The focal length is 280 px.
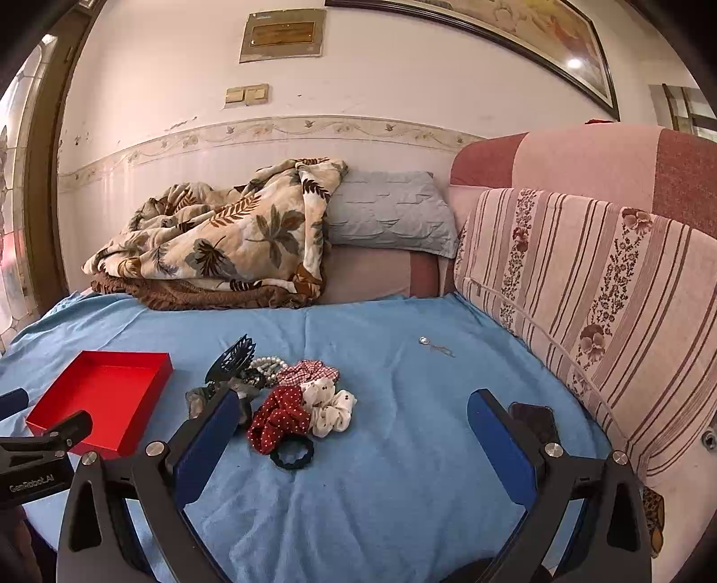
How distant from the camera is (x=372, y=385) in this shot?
0.42 m

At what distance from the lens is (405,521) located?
0.690 feet

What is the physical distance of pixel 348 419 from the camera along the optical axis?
1.085 ft

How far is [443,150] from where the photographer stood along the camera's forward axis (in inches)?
36.21

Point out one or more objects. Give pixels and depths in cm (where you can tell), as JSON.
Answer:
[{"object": "phone", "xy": [535, 422], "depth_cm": 31.2}, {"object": "empty red box", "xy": [103, 395]}, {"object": "checked scrunchie", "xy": [309, 372], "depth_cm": 41.3}, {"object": "black hair tie", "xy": [291, 453]}, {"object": "pearl bracelet", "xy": [266, 363]}, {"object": "striped cushion", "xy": [582, 292], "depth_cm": 33.0}]

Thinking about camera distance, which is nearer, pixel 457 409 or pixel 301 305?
pixel 457 409

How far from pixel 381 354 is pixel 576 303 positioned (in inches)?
14.42

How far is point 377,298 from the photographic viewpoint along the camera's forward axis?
0.78 meters

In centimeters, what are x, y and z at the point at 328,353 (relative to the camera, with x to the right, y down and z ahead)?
(-4.7, 8.2, 50.7)

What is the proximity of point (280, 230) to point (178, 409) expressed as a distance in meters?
0.48

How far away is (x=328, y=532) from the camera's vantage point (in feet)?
0.65

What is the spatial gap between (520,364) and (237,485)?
50.9 centimetres

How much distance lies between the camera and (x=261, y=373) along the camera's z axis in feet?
1.39

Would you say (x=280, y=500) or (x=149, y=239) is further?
(x=149, y=239)

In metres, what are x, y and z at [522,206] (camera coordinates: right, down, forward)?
(0.359, -0.218, 0.479)

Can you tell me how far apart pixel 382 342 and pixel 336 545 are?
0.40 metres

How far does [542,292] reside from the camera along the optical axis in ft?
1.41

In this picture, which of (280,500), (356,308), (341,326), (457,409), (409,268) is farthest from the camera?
(409,268)
